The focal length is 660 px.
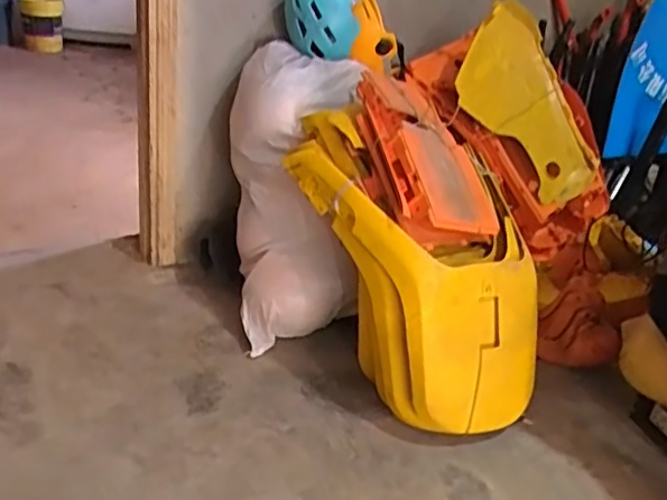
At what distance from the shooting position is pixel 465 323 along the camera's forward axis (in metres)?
1.39

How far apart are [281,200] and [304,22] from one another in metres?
0.57

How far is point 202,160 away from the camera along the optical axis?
2275 millimetres

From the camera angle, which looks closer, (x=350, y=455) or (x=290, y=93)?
(x=350, y=455)

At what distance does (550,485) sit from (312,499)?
1.554 ft

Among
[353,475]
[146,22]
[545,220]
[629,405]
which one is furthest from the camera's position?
[146,22]

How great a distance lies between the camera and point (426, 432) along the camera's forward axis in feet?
4.65

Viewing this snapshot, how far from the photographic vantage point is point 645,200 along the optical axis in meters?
2.33

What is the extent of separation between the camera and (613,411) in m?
1.59

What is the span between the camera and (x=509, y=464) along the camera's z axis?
1.36 meters

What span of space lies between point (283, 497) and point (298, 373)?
1.337ft

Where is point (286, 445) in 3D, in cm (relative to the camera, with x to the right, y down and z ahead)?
(-9.7, 39.9, 136.6)

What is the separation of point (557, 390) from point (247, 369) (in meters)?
0.75

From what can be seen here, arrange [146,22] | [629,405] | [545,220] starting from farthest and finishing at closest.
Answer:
[146,22] → [545,220] → [629,405]

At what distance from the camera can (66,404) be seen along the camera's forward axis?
55.03 inches

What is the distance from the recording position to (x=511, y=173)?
1816 millimetres

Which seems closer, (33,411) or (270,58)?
(33,411)

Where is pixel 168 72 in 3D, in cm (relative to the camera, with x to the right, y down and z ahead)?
(-56.6, -61.1, 224.5)

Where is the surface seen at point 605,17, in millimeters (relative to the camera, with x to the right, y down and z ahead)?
(924, -792, 2292)

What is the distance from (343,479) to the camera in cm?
129.5

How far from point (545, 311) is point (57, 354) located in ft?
3.91

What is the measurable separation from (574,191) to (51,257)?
5.120 ft

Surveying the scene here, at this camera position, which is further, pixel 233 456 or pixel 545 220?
pixel 545 220
